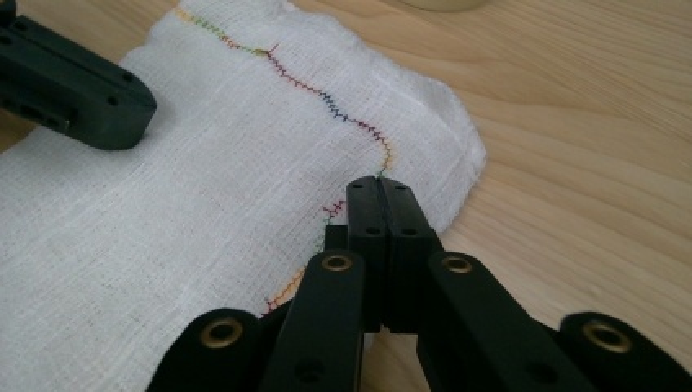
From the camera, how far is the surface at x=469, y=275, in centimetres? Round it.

7 cm.

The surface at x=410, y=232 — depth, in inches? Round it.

3 in.

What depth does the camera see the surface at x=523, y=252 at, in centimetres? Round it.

11 cm.

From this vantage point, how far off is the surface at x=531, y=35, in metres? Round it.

0.16 m.

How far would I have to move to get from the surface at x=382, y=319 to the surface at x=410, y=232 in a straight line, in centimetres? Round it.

2 cm.

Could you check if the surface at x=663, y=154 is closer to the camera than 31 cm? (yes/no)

Yes.

